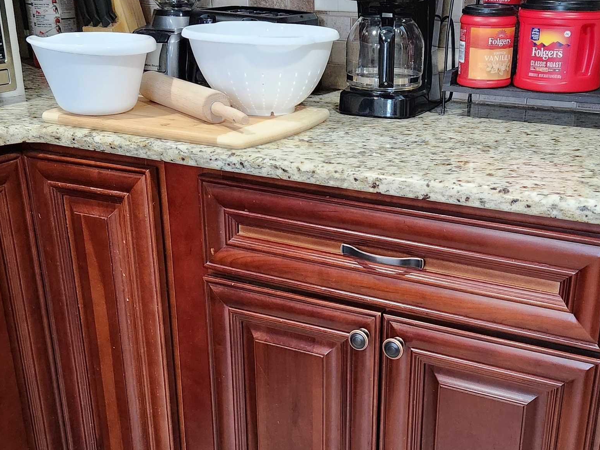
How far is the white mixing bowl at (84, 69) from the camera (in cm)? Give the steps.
Edges: (27, 42), (155, 42)
Actual size ~ 22.4 cm
Apparent size = 155 - 27 = 128 px
Focal length ~ 790 px
Distance from the camera = focal length * actual size / apparent size = 790 * 22.4 / 128 = 138.2 cm
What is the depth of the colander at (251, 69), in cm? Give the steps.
Edges: (183, 30), (336, 40)
Actual size ~ 27.6 cm
Apparent size = sqrt((336 - 183)**2 + (40 - 30)**2) = 153 px
Distance from the camera = focal length * actual size / apparent size = 790 * 27.6 / 153 = 142.5 cm
